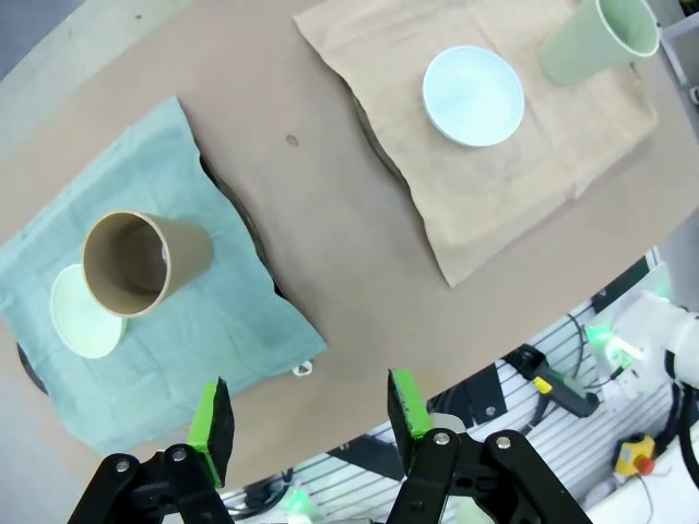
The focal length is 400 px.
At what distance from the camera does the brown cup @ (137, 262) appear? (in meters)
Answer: Roughly 0.423 m from the viewpoint.
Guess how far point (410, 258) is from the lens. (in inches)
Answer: Somewhere near 17.8 in.
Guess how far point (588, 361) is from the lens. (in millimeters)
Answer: Roughly 623 mm from the viewpoint.
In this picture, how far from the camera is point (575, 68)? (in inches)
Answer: Approximately 14.1 in.
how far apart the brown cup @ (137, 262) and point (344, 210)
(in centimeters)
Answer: I'd say 25.1 cm.
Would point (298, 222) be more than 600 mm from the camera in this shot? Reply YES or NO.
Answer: NO
